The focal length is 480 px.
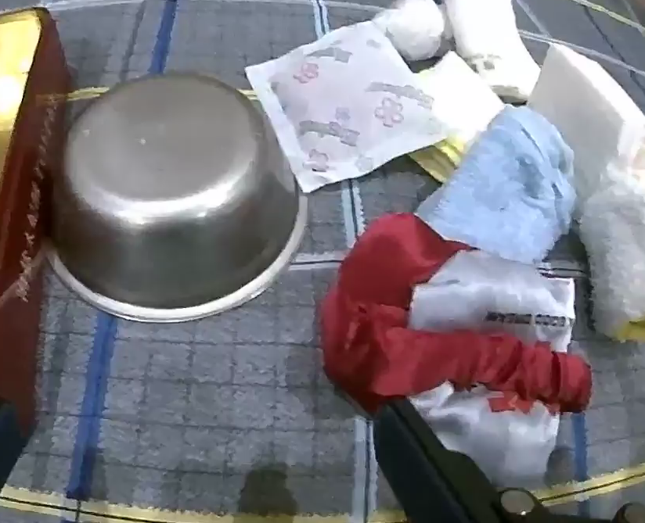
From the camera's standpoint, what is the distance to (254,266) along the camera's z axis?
198 millimetres

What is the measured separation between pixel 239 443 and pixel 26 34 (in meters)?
0.255

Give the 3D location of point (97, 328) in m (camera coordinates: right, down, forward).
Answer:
(-0.090, 0.028, 0.177)

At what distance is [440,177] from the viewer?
244mm

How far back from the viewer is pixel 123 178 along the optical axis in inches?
6.62

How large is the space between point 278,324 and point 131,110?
11.0 cm

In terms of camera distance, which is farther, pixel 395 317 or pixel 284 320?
pixel 284 320

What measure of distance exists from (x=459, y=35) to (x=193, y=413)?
0.877ft

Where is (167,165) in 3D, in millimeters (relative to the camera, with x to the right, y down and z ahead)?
(-59, -37, 175)

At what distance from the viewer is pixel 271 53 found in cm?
28.4

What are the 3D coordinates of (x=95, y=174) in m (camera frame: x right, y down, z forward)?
(-0.086, -0.034, 0.167)

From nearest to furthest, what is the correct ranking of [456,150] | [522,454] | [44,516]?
[44,516] → [522,454] → [456,150]

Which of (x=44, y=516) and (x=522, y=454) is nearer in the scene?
(x=44, y=516)

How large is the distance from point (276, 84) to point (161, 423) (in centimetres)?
19.0

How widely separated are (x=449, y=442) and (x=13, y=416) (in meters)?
0.142

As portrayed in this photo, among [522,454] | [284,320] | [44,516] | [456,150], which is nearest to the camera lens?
[44,516]

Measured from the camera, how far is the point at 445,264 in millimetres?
171

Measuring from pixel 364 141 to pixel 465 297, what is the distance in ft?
0.323

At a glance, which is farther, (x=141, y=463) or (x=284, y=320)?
(x=284, y=320)

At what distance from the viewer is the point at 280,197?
0.204 metres

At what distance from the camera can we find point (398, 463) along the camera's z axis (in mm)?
102

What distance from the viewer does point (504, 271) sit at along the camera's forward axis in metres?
0.172

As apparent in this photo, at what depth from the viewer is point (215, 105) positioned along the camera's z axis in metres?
0.193
